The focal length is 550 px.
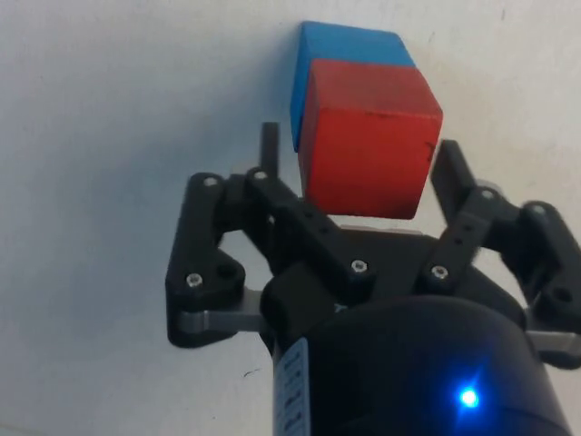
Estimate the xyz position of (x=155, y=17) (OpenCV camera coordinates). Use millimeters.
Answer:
(-69, -106, 280)

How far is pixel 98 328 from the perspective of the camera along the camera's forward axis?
41.4 cm

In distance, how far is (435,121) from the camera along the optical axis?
190 millimetres

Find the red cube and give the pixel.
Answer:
(368,135)

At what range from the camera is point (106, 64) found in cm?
29.4

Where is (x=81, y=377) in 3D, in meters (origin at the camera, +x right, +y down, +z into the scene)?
(-0.170, 0.120, 0.448)

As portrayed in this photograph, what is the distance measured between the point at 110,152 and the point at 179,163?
0.131 feet

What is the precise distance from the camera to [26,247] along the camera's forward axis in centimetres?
36.6

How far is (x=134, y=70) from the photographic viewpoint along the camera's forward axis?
0.296 metres

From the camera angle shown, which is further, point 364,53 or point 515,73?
point 515,73

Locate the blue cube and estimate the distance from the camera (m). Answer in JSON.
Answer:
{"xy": [349, 43], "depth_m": 0.263}

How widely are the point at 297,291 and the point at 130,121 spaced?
21.1 cm

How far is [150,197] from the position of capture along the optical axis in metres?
0.345

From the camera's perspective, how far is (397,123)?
18.9 cm

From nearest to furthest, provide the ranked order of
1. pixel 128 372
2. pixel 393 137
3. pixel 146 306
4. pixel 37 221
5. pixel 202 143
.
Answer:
pixel 393 137, pixel 202 143, pixel 37 221, pixel 146 306, pixel 128 372

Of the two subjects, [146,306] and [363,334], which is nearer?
[363,334]

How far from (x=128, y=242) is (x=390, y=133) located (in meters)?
0.230

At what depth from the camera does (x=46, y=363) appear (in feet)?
1.433

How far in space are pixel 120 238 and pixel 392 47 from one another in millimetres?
210
